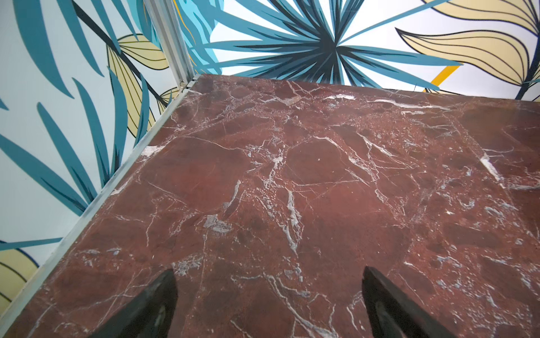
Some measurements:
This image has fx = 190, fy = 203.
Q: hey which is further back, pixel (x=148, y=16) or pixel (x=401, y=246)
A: pixel (x=148, y=16)
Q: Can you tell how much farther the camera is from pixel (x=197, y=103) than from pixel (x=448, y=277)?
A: roughly 6.7in
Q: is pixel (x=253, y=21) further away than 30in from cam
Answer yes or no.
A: no
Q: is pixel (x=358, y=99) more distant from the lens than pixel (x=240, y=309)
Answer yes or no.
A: yes
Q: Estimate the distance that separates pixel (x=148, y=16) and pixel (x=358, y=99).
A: roughly 16.1in
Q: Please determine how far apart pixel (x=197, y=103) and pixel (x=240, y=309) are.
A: roughly 12.1in
